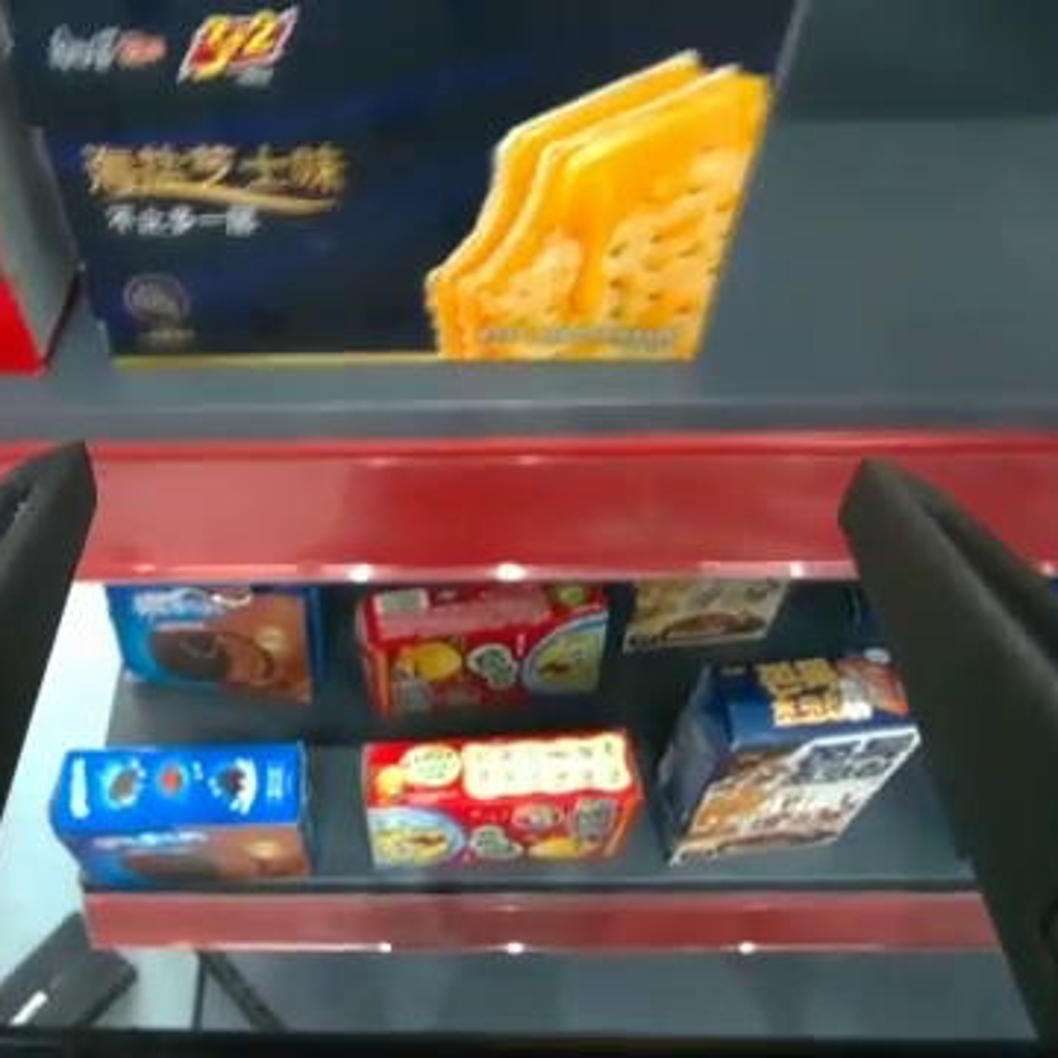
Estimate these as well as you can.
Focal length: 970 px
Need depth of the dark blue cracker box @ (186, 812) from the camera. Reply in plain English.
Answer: The dark blue cracker box @ (186, 812) sits 20.6 inches from the camera.
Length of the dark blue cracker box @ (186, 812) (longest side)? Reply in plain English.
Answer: The longest measurement of the dark blue cracker box @ (186, 812) is around 5.5 inches.
